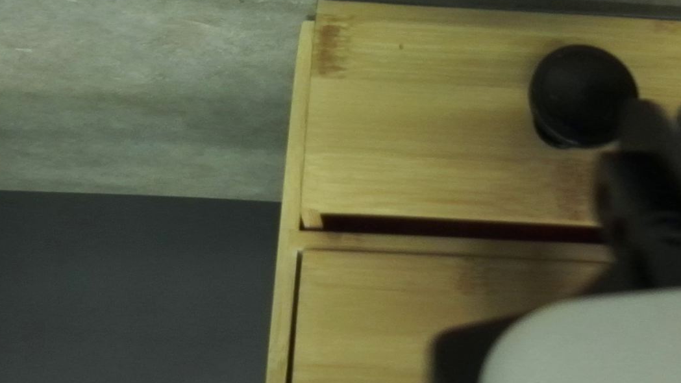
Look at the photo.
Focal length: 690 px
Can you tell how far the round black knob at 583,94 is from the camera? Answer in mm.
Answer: ~202 millimetres
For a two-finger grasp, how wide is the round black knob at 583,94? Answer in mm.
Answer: ~31 millimetres
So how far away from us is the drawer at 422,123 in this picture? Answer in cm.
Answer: ~21.9 centimetres
